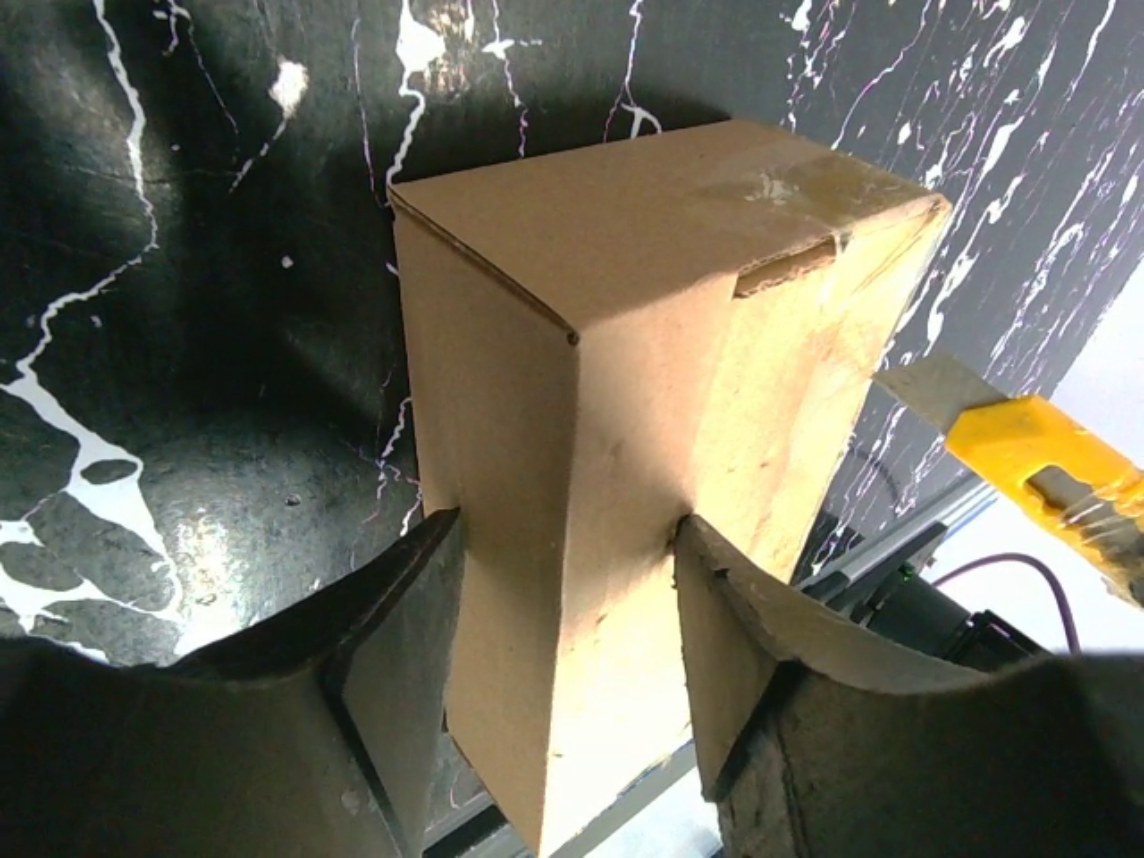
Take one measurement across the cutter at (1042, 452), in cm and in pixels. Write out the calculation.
True span: about 2.1 cm
Endpoints: (1006, 496), (1072, 418)
Span in the image = sqrt((1072 - 1006)^2 + (496 - 418)^2) = 102 px
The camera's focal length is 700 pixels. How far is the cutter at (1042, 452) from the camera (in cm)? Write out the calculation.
Depth = focal length * true span / span in the image = 700 * 2.1 / 102 = 14.4 cm
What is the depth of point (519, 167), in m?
0.124
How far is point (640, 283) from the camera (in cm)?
9.6
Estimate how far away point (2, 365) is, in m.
0.093
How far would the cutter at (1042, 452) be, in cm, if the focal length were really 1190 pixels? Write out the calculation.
Depth = focal length * true span / span in the image = 1190 * 2.1 / 102 = 24.5 cm
